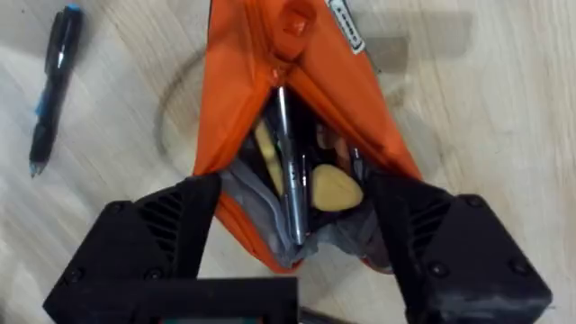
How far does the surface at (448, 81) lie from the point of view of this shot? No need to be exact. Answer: About 25 centimeters.
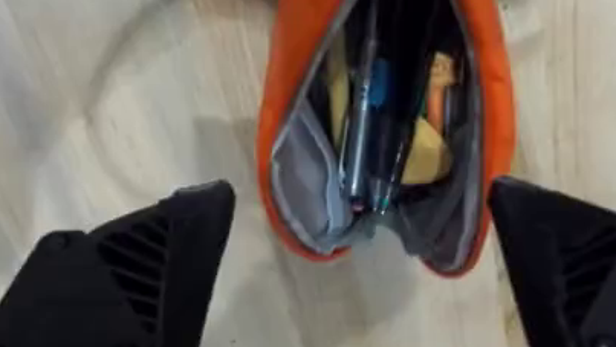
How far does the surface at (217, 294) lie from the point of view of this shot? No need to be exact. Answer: About 36 centimeters.
